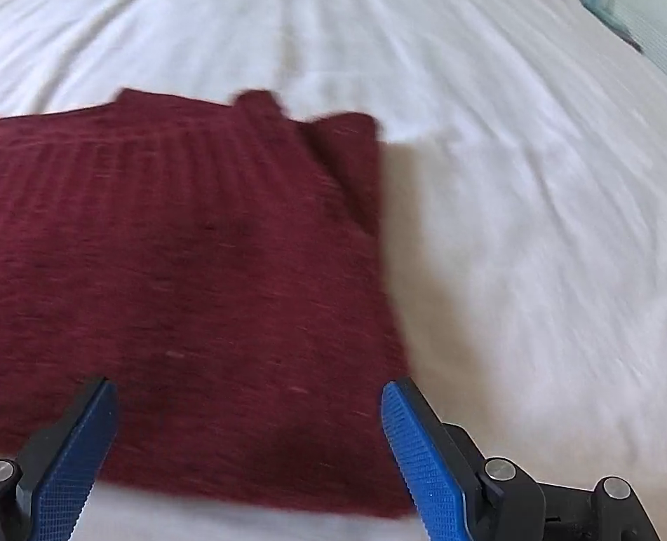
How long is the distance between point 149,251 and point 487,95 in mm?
334

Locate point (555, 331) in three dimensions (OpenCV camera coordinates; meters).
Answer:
(0.123, 0.032, 0.215)

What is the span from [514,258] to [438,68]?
0.24 m

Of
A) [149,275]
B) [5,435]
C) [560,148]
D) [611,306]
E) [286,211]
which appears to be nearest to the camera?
[5,435]

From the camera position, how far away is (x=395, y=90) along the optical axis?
1.138ft

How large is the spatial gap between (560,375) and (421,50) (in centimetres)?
35.5

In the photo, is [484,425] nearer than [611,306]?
Yes

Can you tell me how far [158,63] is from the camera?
13.06 inches

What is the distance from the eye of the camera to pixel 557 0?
77.0 centimetres

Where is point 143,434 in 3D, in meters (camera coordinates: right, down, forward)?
(-0.067, 0.061, 0.139)

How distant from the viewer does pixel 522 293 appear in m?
0.23

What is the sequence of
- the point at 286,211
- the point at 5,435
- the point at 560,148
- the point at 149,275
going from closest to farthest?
the point at 5,435 < the point at 149,275 < the point at 286,211 < the point at 560,148

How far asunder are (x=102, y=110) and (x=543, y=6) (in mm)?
857

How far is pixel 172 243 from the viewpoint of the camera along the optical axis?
182 mm

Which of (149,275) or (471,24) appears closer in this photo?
(149,275)

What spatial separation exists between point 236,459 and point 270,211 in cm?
11.2

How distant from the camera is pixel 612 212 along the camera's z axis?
28.5cm

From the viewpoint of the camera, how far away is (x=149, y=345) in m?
0.15

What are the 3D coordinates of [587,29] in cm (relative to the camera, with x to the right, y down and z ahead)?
(53.6, -46.9, 66.4)

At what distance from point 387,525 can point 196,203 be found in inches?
6.60

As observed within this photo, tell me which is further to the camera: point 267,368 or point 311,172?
point 311,172

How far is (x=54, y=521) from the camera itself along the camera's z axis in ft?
0.19

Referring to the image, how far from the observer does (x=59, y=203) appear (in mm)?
182
